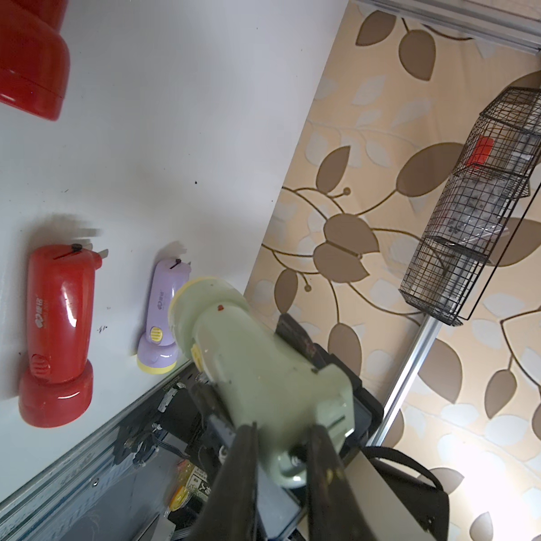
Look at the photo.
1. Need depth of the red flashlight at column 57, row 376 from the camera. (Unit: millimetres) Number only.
209
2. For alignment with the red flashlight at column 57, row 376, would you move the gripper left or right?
left
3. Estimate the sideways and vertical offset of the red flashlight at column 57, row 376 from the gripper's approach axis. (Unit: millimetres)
left 157, then down 68
